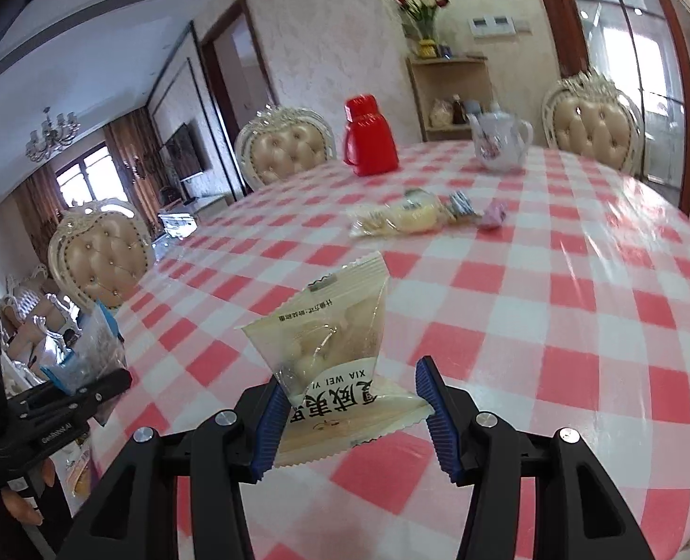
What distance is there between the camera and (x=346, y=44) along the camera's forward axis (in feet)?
3.86

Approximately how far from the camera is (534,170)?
1.869 ft

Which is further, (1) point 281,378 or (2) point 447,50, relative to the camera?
(2) point 447,50

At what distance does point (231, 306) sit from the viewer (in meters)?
0.39

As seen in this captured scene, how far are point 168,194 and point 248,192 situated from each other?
2.76m

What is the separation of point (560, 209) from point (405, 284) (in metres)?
0.33

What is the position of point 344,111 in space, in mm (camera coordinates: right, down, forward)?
(-9, -974, 1475)

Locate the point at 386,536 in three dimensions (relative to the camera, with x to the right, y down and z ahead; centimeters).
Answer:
(2.3, 15.2, 12.1)

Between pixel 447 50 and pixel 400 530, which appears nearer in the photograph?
pixel 400 530

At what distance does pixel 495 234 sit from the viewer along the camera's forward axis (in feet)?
1.21

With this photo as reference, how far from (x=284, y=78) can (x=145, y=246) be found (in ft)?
4.50

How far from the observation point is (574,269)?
0.26 m

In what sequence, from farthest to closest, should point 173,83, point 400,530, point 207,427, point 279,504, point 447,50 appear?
point 173,83
point 447,50
point 279,504
point 400,530
point 207,427

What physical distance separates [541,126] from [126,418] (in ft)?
5.91

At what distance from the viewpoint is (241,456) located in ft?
0.20

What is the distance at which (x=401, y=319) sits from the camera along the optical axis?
0.927ft

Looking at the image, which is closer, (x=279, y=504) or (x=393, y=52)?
(x=279, y=504)

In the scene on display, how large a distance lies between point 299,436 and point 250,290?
0.34m

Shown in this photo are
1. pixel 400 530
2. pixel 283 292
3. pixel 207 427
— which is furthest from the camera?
pixel 283 292

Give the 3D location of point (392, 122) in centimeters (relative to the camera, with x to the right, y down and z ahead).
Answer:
(24.1, -82.2, 134.1)

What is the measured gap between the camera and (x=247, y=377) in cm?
26.5

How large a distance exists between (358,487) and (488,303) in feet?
0.69

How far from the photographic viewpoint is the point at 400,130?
1.35 meters
